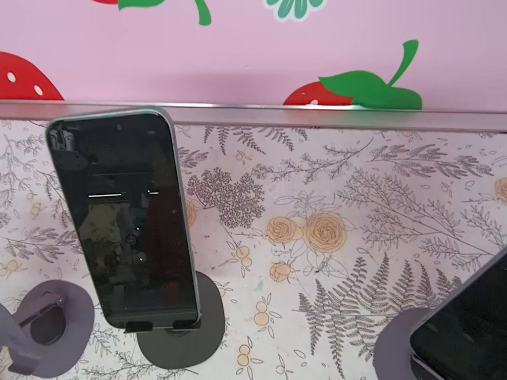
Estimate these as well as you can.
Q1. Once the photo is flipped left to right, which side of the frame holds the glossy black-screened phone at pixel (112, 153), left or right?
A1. right

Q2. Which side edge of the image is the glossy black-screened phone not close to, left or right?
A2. right

